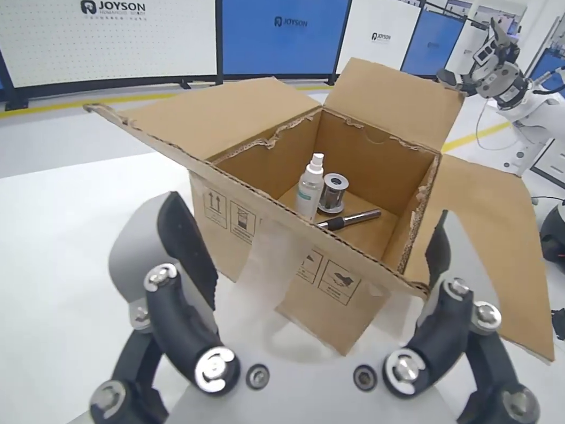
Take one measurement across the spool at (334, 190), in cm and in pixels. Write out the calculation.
True span ~ 7.8 cm
Endpoints: (329, 214), (338, 174)
Span in the image = sqrt((338 - 329)**2 + (214 - 174)**2) = 41 px
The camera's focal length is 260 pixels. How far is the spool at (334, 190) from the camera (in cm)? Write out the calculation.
Depth = focal length * true span / span in the image = 260 * 7.8 / 41 = 49.5 cm
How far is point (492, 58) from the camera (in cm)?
44.9
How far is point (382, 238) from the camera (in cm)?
47.4
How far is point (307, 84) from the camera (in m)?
3.073
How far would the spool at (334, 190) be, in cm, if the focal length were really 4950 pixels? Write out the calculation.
Depth = focal length * true span / span in the image = 4950 * 7.8 / 41 = 941.7 cm
